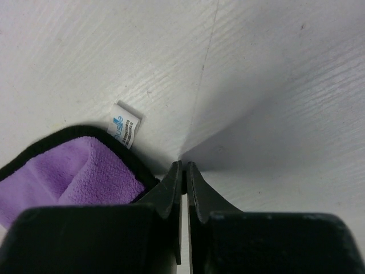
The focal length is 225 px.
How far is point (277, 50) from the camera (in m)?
0.105
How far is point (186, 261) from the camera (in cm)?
19.9
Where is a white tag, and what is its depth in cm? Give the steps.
Location: (125, 131)
Edges: (109, 114), (134, 134)
Size in the image = sqrt((134 - 109)**2 + (134 - 114)**2) = 32 px
Real size ~ 2.1 cm
Depth = focal length * real size / size in the image = 225 * 2.1 / 32 = 14.8 cm
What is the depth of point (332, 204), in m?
0.132
